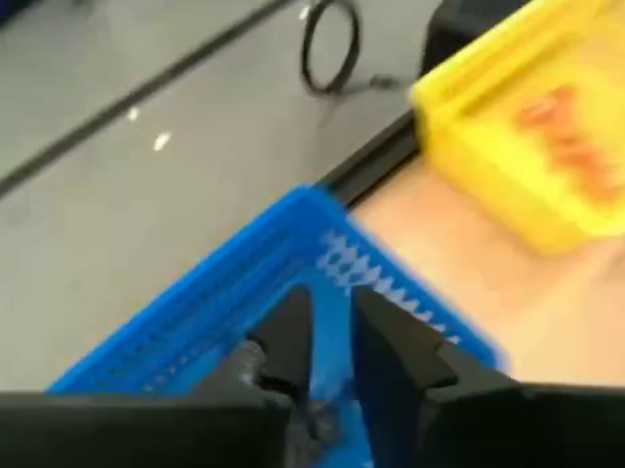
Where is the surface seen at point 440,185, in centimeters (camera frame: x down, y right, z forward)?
(-2.8, 7.4, 26.2)

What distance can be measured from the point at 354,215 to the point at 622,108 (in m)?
0.17

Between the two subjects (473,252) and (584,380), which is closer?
(584,380)

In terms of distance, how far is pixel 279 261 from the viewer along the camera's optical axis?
0.22 meters

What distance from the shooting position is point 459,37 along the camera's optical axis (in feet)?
0.84

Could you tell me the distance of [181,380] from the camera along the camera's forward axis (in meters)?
0.21

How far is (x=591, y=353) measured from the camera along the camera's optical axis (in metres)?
0.21

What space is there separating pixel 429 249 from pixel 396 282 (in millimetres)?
67

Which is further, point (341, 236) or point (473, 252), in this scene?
point (473, 252)

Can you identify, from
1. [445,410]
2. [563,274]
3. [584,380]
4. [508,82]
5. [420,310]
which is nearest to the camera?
[445,410]

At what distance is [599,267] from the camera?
0.766ft

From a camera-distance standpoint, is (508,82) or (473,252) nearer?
(473,252)

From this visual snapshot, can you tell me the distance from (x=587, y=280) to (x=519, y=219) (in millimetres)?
45

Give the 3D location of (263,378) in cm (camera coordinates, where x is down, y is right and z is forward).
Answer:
(2.0, -0.7, 6.2)

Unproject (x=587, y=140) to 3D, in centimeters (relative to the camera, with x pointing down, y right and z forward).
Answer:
(-5.3, 15.6, 25.9)

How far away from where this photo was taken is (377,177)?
25.5 centimetres

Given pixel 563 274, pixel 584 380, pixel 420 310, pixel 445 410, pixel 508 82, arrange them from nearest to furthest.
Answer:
pixel 445 410 < pixel 420 310 < pixel 584 380 < pixel 563 274 < pixel 508 82

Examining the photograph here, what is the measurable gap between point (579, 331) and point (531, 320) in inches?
0.85

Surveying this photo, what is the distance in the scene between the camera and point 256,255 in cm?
20.7

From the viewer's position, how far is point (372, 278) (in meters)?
0.20

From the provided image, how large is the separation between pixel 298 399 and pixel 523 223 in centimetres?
20.6

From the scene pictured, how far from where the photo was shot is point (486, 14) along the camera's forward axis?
25.6 cm

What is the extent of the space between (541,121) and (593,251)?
0.08 m
